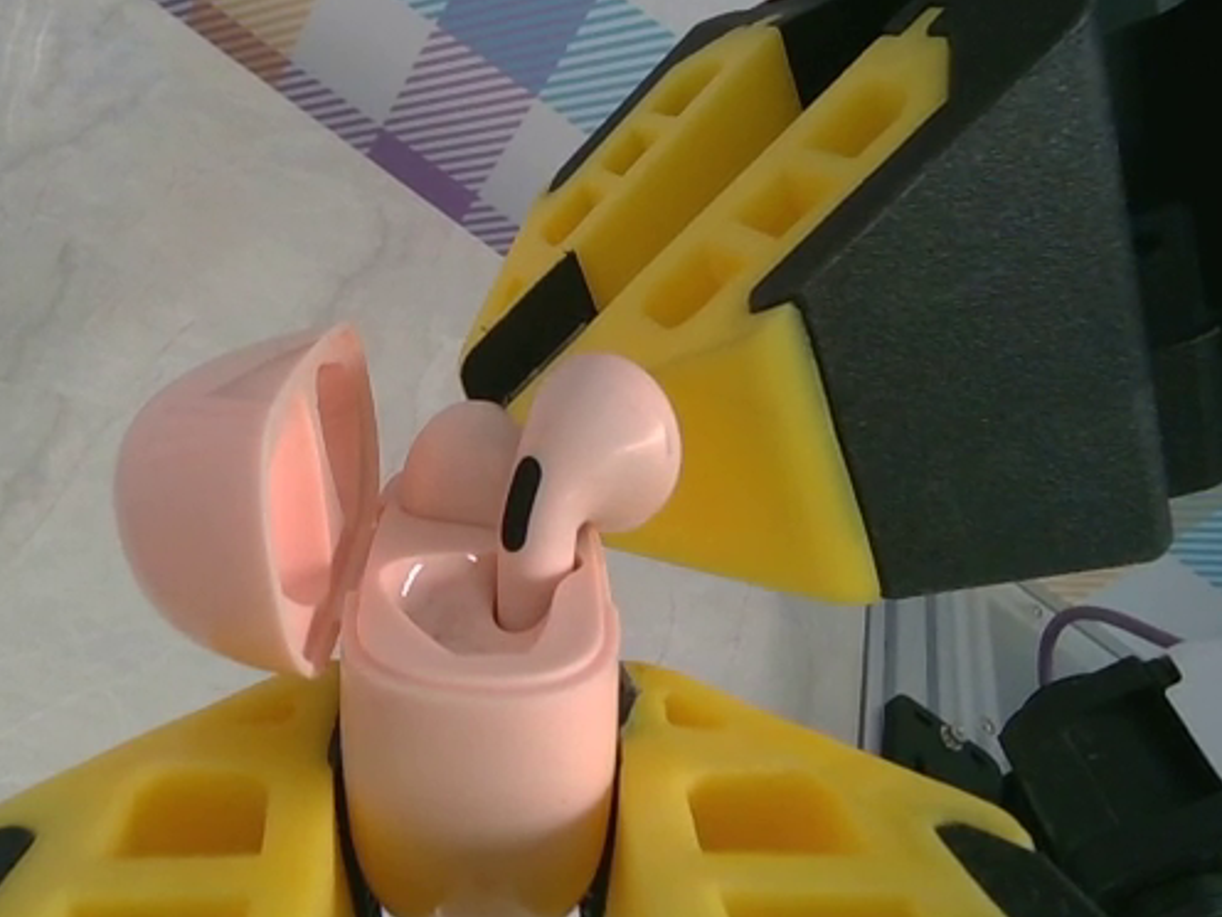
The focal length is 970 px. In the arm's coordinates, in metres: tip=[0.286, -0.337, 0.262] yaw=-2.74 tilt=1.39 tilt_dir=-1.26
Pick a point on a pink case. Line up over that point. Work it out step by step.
Pink case: pixel (479, 753)
Where the gripper would land: (482, 724)
Error right in the image ≈ -0.014 m
Error up in the image ≈ -0.019 m
Image right, in the arm's axes = (cos(yaw), sin(yaw)) = (cos(-2.74), sin(-2.74)) = (-0.920, -0.391)
Image up, in the arm's axes = (-sin(yaw), cos(yaw)) = (0.391, -0.920)
Move = error right · image right + error up · image up = -0.014 · (-0.920, -0.391) + (-0.019) · (0.391, -0.920) = (0.005, 0.023) m
New position = tip + move = (0.286, -0.337) + (0.005, 0.023) = (0.291, -0.314) m
Distance to move = √(0.005² + 0.023²) = 0.024 m
Lined up to begin with (within 0.02 m)? 0.024 ≥ 0.02, so no
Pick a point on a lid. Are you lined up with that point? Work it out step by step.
Lid: pixel (230, 504)
Where the gripper would land: (482, 724)
Error right in the image ≈ -0.033 m
Error up in the image ≈ -0.009 m, after correcting for the viewing angle (in raw pixels, the point is above the landing spot)
Image right, in the arm's axes = (cos(yaw), sin(yaw)) = (cos(-2.74), sin(-2.74)) = (-0.920, -0.391)
Image up, in the arm's axes = (-sin(yaw), cos(yaw)) = (0.391, -0.920)
Move = error right · image right + error up · image up = -0.033 · (-0.920, -0.391) + (-0.009) · (0.391, -0.920) = (0.027, 0.021) m
New position = tip + move = (0.286, -0.337) + (0.027, 0.021) = (0.313, -0.316) m
Distance to move = √(0.027² + 0.021²) = 0.034 m
Lined up (within 0.02 m)? 0.034 ≥ 0.02, so no
